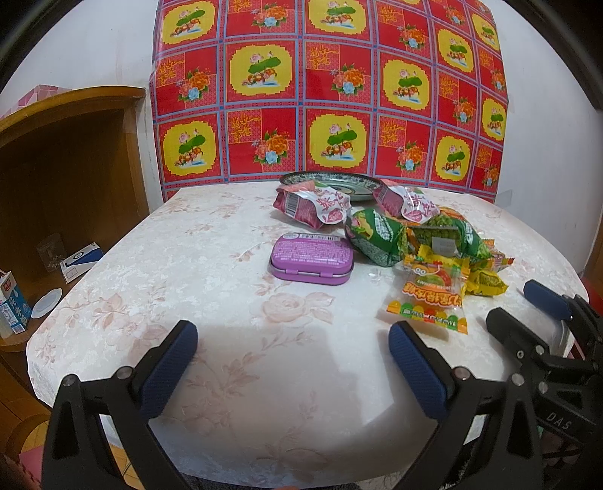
[request] Out of point (x=291, y=451) and point (x=223, y=127), which is closer in?
[reply] Point (x=291, y=451)
[request] Say the depth of point (x=180, y=277).
[reply] Roughly 15.6 cm
[request] Less than 10 cm from the camera: is that where point (x=237, y=266) is?
[reply] No
[request] What's the camera depth reading for point (x=325, y=99)?
[reply] Roughly 35.4 cm
[request] Which lies at a shorter distance from the camera: point (x=158, y=357) or point (x=129, y=169)?
[reply] Point (x=158, y=357)
